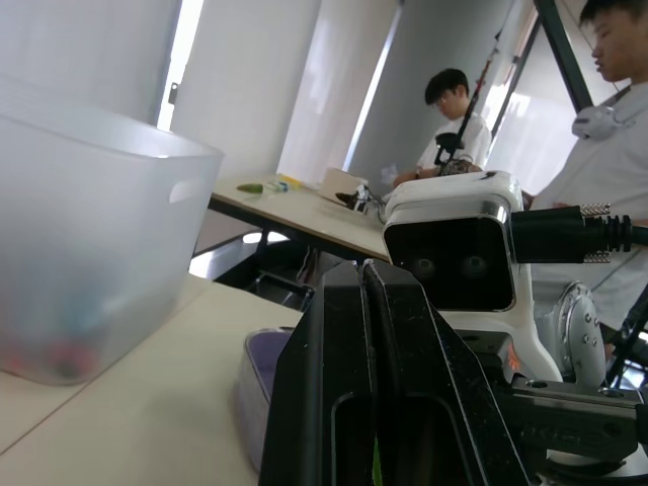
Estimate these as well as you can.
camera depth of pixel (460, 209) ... 0.132 m.
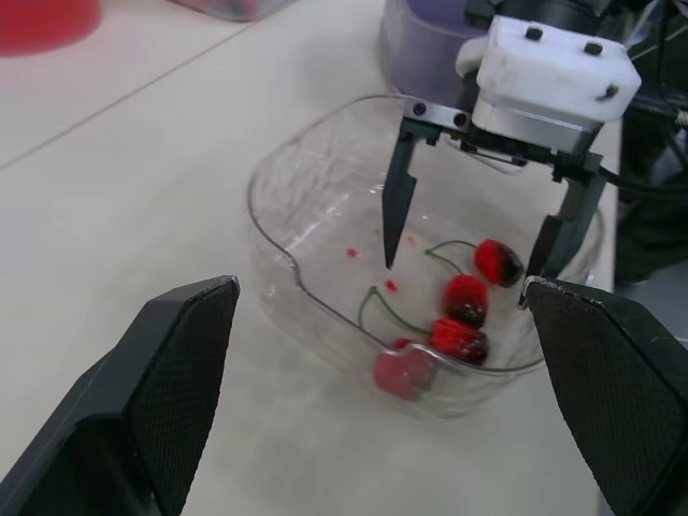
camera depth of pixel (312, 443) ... 0.195 m.
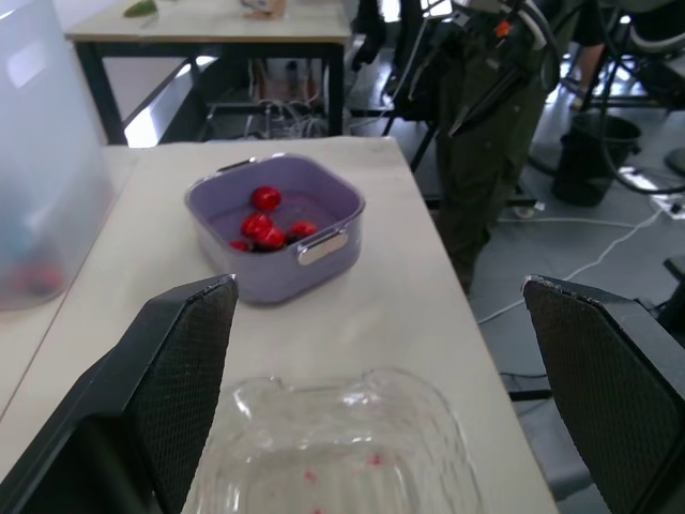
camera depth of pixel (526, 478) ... 0.289 m.
